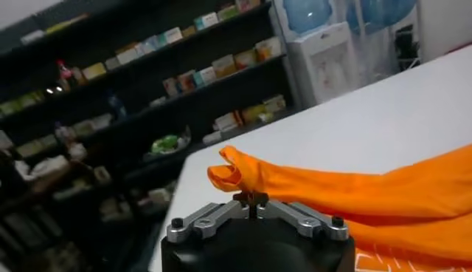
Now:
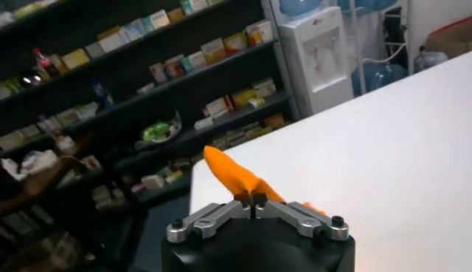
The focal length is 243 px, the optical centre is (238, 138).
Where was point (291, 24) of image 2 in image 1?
[299, 39]
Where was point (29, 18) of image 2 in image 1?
[57, 34]
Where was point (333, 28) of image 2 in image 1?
[341, 42]
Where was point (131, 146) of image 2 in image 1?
[140, 158]
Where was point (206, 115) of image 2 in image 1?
[215, 130]
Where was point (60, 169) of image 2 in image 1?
[67, 171]
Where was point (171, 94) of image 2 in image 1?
[182, 108]
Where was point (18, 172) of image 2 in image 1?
[28, 173]
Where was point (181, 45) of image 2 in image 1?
[194, 61]
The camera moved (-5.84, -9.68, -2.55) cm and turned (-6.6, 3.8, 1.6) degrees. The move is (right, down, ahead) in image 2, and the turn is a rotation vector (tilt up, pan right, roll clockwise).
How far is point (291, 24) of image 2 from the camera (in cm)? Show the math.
In image 1: (299, 39)
Lens distortion: small
Without the rotation = (299, 39) rotated by (6.6, -3.8, -1.6) degrees = (282, 5)
Disparity in y = 5 - 24 = -19 px
Pixels from centre = 5 - 138 = -133 px
Depth = (focal length · move down - pixels from centre · move ahead) / disparity = (243 · (-9.68) - (-133) · (-2.55)) / (-19) = (-2352.24 - 339.15) / (-19) = -2691.39 / (-19) = 141.7 cm
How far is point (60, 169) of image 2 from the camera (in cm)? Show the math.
In image 1: (67, 171)
Lens distortion: small
Without the rotation = (67, 171) rotated by (6.6, -3.8, -1.6) degrees = (44, 149)
Disparity in y = 149 - 169 = -20 px
Pixels from centre = 149 - 138 = 11 px
Depth = (focal length · move down - pixels from centre · move ahead) / disparity = (243 · (-9.68) - 11 · (-2.55)) / (-20) = (-2352.24 - (-28.05)) / (-20) = -2324.19 / (-20) = 116.2 cm
